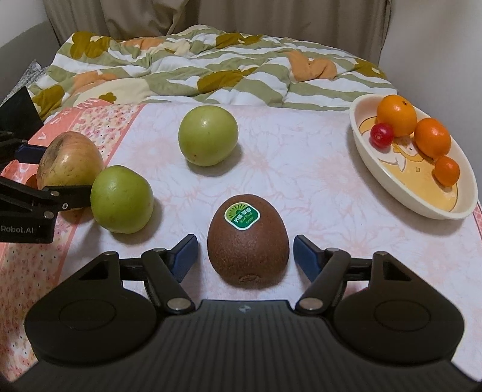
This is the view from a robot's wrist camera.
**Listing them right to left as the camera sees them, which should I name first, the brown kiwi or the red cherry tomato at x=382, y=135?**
the red cherry tomato

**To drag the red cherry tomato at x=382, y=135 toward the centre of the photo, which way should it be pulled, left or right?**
left

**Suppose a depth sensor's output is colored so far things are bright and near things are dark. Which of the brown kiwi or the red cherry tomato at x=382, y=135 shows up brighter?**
the red cherry tomato

